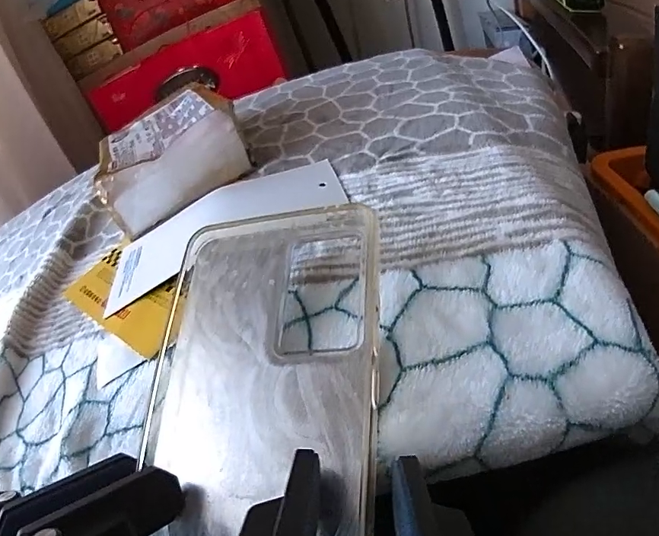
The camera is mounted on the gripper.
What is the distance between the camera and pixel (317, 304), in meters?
0.173 meters

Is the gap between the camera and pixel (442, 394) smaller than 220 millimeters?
yes

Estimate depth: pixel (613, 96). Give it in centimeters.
40.5 centimeters

